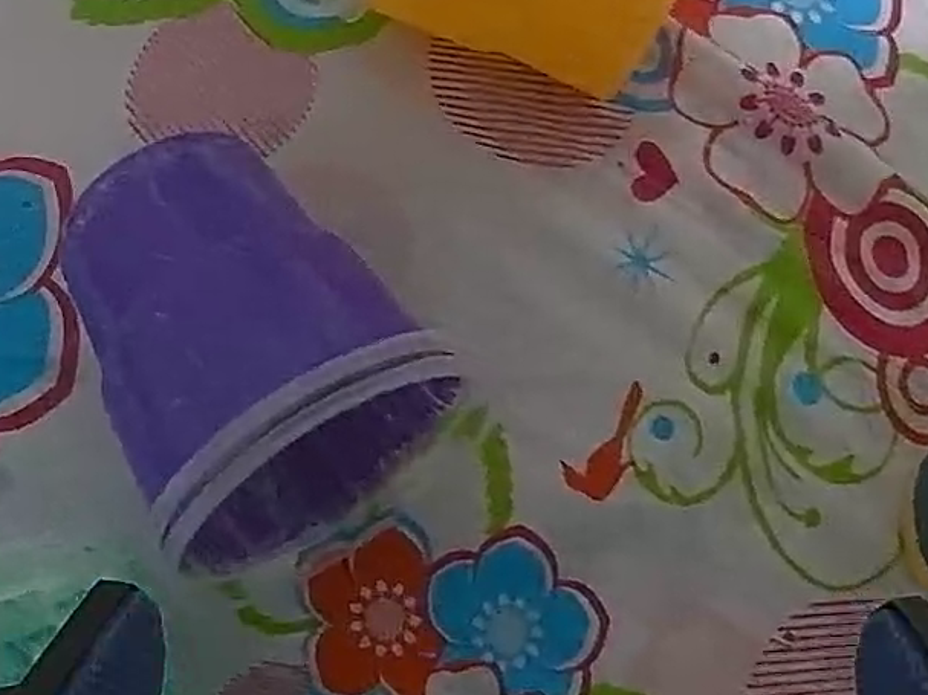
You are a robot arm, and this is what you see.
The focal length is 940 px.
Input: Were the purple cup exchanged with an item placed at the very middle of the picture, in which direction, left or right, would the item be carried?
Output: Left
Input: Is a right pan the correct fix for the purple cup being off-centre?
Output: No
